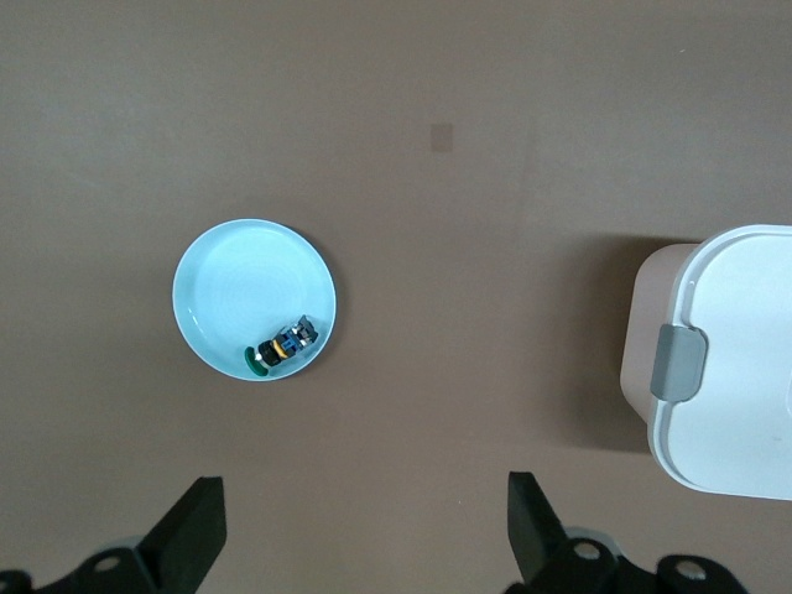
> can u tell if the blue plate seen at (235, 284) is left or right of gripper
left
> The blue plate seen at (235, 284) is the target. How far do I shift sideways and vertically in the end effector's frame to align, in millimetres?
178 left; 49 up
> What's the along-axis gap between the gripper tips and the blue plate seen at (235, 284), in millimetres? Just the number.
389
